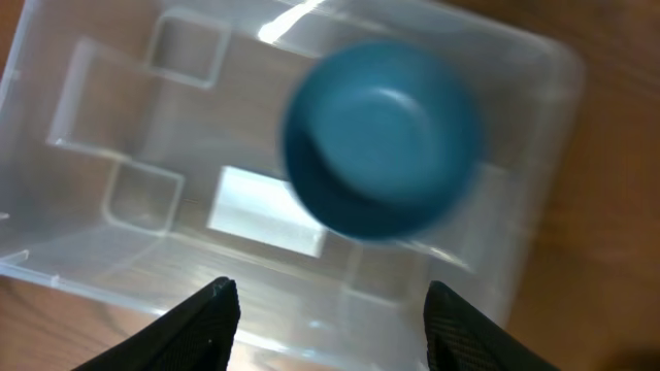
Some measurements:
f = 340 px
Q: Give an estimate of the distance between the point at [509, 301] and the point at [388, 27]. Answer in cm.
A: about 33.5 cm
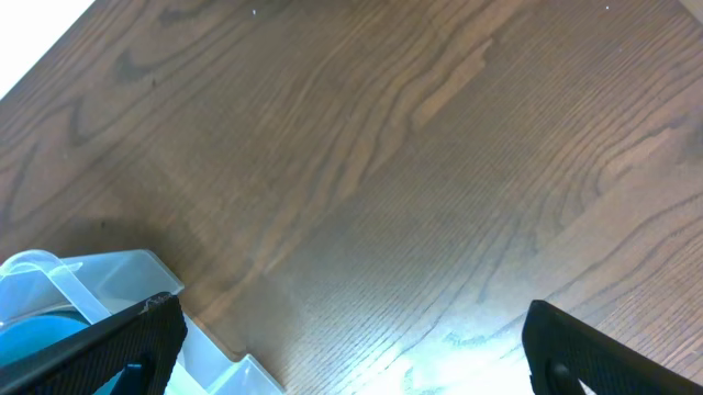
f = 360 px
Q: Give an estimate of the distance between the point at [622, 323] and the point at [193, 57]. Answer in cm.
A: about 53.7 cm
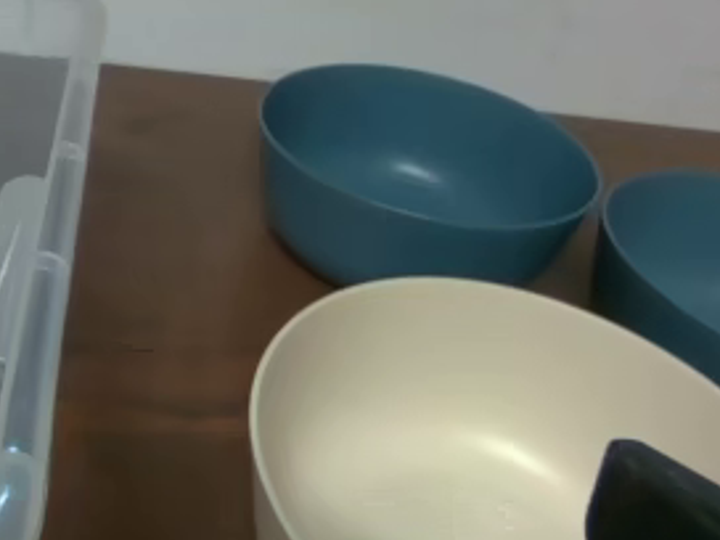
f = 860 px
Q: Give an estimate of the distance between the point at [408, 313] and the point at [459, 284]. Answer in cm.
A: about 2.1 cm
